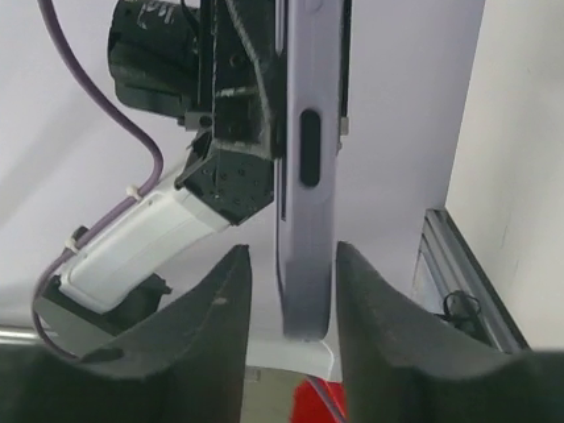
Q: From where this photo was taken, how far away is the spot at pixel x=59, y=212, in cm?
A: around 84.5 cm
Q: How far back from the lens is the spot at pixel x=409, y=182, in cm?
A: around 80.7 cm
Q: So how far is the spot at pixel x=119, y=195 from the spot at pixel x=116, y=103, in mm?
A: around 154 mm
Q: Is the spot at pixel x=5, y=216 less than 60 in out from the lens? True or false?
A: true
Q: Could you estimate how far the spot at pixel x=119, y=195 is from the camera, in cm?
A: around 82.7 cm
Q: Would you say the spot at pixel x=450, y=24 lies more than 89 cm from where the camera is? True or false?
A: false
